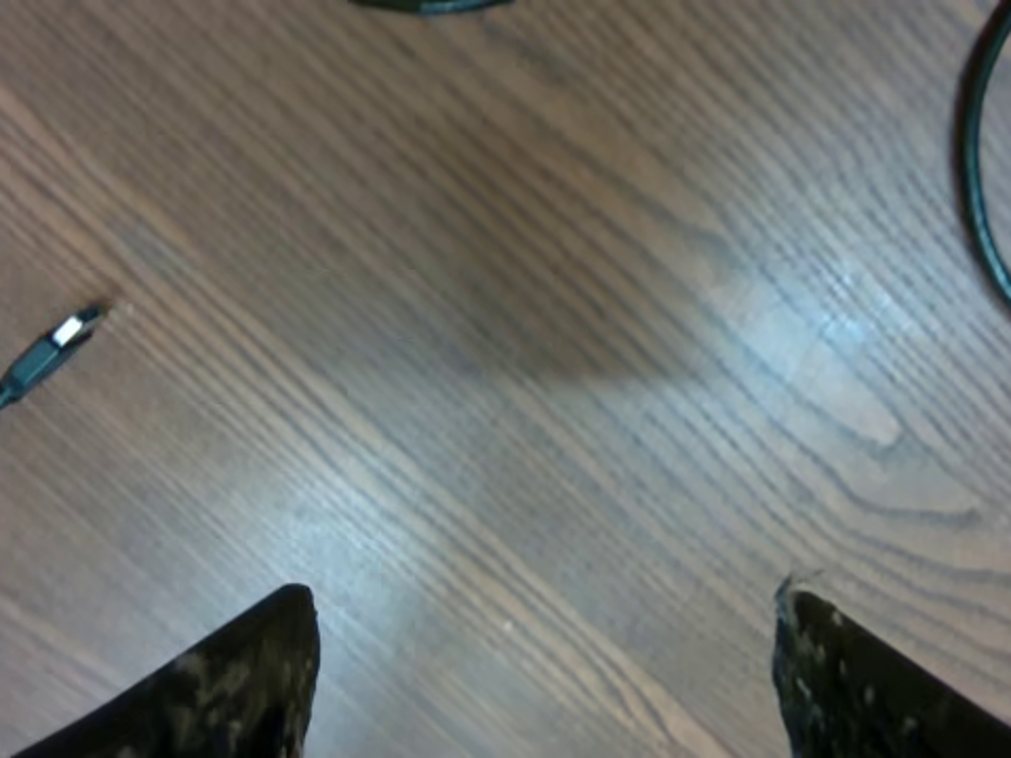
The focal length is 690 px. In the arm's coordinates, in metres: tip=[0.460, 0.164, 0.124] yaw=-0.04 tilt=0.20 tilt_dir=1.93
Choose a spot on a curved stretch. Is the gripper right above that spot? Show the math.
Curved stretch: pixel (1003, 281)
Spot straight below the gripper: (582, 377)
Error right in the image ≈ 0.123 m
Error up in the image ≈ 0.034 m
Image right, in the arm's axes = (cos(yaw), sin(yaw)) = (cos(-0.04), sin(-0.04)) = (0.999, -0.040)
Image up, in the arm's axes = (-sin(yaw), cos(yaw)) = (0.040, 0.999)
Move = error right × image right + error up × image up = 0.123 × (0.999, -0.040) + 0.034 × (0.040, 0.999) = (0.124, 0.029) m
Target = tip + move = (0.460, 0.164) + (0.124, 0.029) = (0.584, 0.193) m
Length of the move = √(0.124² + 0.029²) = 0.127 m
Lined up (within 0.02 m)? 0.127 ≥ 0.02, so no
